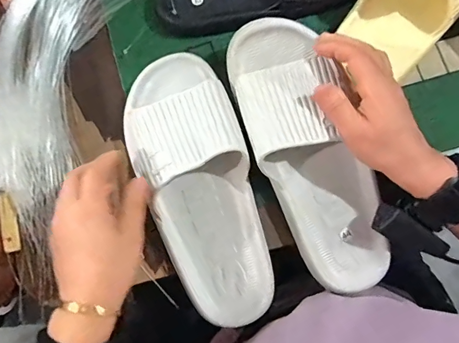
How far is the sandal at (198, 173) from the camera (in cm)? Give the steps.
Edge pixels: (156, 60), (246, 324)
True span ≈ 27.9 cm
Span in the image = √((246 - 156)² + (324 - 60)²) = 279 px
Focal length ≈ 410 px
Depth = focal length · true span / span in the image = 410 · 27.9 / 279 = 41.0 cm
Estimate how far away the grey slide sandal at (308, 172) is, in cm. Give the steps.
Edge pixels: (268, 17), (360, 290)
True span ≈ 28.8 cm
Span in the image = √((360 - 268)² + (290 - 17)²) = 288 px
Depth = focal length · true span / span in the image = 410 · 28.8 / 288 = 41.0 cm
